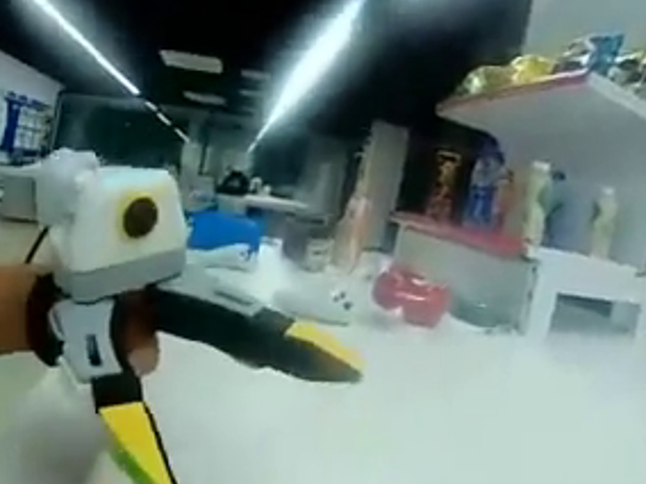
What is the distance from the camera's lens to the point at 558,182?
1.17 m

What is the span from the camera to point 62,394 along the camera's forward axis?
0.35 m

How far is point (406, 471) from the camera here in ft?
1.07

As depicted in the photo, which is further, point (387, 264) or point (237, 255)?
point (387, 264)

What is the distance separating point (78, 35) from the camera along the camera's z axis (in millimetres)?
5091

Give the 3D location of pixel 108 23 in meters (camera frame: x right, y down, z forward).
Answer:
(-2.753, -2.667, 5.077)

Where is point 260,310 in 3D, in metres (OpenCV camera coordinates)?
(-0.036, 0.038, 0.271)

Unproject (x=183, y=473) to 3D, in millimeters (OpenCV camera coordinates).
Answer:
(-99, 151, 285)

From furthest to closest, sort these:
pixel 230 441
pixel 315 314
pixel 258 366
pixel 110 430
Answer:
pixel 315 314 → pixel 230 441 → pixel 258 366 → pixel 110 430

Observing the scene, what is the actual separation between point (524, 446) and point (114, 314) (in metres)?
0.35

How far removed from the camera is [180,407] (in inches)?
14.83

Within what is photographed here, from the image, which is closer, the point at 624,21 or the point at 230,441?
the point at 230,441

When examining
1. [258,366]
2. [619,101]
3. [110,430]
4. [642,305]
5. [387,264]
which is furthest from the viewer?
[387,264]

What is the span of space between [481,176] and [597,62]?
39.2 cm

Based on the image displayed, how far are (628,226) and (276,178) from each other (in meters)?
5.68

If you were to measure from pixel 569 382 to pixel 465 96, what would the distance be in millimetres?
966

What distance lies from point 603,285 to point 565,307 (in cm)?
33.8

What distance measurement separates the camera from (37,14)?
176.46 inches

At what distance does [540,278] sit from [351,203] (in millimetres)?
621

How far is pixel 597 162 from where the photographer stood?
41.57 inches

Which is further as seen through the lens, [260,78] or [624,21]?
[260,78]

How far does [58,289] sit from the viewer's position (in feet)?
0.82

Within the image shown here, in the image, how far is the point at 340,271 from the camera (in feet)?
4.12
